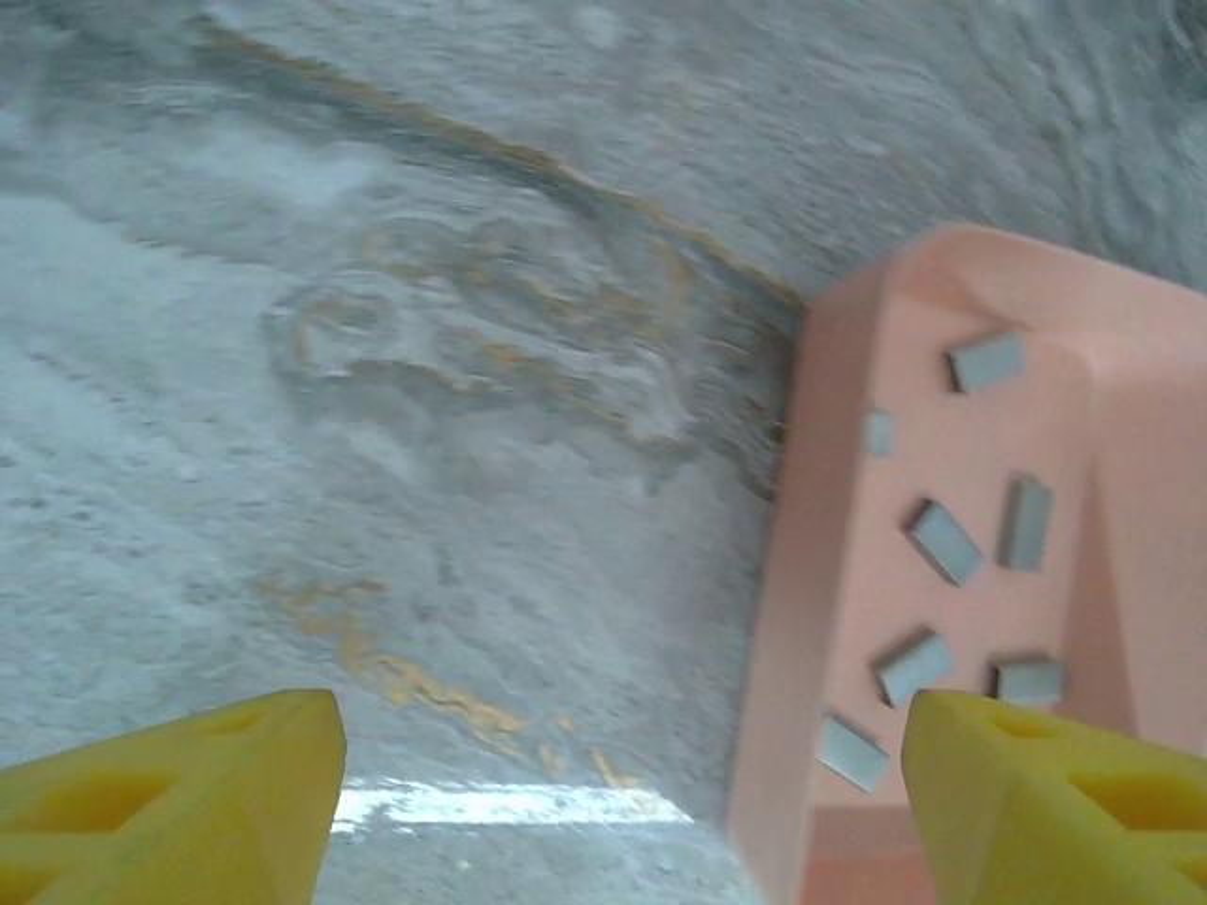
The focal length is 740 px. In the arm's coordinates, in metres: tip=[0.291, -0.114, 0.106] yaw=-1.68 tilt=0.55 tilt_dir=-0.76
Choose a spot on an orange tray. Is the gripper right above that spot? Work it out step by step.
Orange tray: pixel (1104, 413)
Spot straight below the gripper: (492, 590)
Gap right in the image ≈ 0.197 m
Gap up in the image ≈ 0.045 m
Image right, in the arm's axes = (cos(yaw), sin(yaw)) = (cos(-1.68), sin(-1.68)) = (-0.109, -0.994)
Image up, in the arm's axes = (-sin(yaw), cos(yaw)) = (0.994, -0.109)
Move = gap right * image right + gap up * image up = 0.197 * (-0.109, -0.994) + 0.045 * (0.994, -0.109) = (0.023, -0.201) m
New position = tip + move = (0.291, -0.114) + (0.023, -0.201) = (0.314, -0.315) m
Distance to move = sqrt(0.023^2 + (-0.201)^2) = 0.202 m
Lined up (within 0.02 m)? 0.202 >= 0.02, so no
